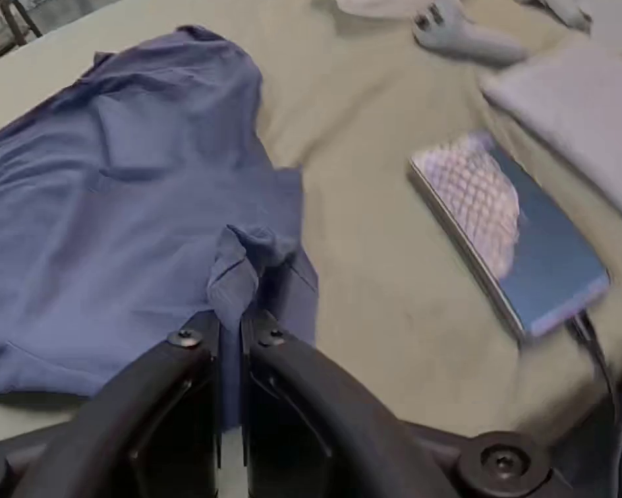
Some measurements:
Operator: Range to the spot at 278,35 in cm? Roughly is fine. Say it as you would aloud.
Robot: forty-two centimetres
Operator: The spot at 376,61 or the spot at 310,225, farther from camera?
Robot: the spot at 376,61
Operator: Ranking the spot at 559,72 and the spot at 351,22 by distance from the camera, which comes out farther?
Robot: the spot at 351,22
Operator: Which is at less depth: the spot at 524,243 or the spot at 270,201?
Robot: the spot at 524,243
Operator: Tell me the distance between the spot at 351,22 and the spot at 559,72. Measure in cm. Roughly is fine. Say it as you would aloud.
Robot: twenty-six centimetres
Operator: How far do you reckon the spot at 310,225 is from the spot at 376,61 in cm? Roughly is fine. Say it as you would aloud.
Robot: twenty-one centimetres
